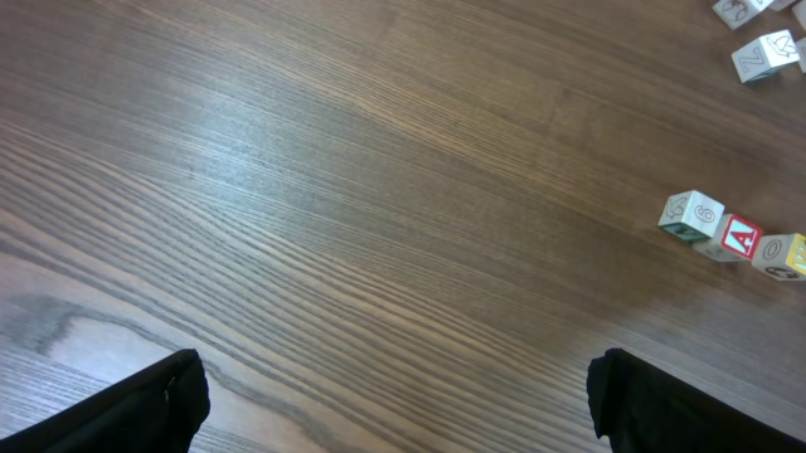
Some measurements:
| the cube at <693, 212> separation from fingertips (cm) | 33.4 |
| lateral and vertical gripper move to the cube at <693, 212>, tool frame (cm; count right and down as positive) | 23.4, 6.1 |
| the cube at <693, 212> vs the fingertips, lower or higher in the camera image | higher |
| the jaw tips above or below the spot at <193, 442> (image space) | above |
